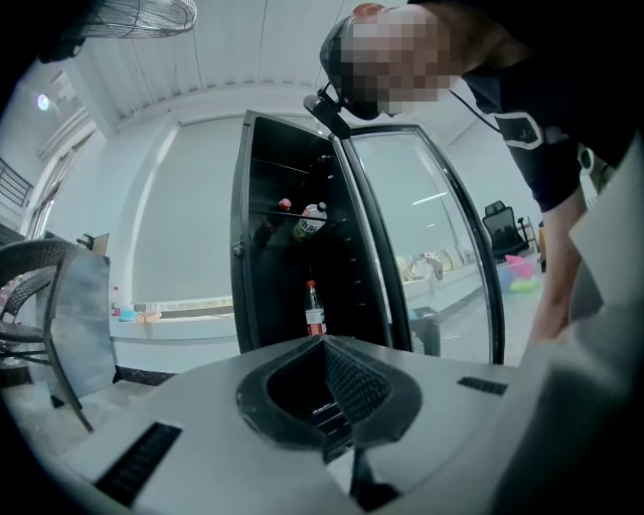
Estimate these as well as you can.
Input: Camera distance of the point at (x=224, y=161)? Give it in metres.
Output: 1.251
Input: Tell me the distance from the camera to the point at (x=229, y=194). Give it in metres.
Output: 1.189
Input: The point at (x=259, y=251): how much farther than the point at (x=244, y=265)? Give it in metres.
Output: 0.318
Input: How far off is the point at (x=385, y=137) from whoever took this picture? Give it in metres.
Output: 0.576
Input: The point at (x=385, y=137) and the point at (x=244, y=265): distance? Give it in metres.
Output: 0.811
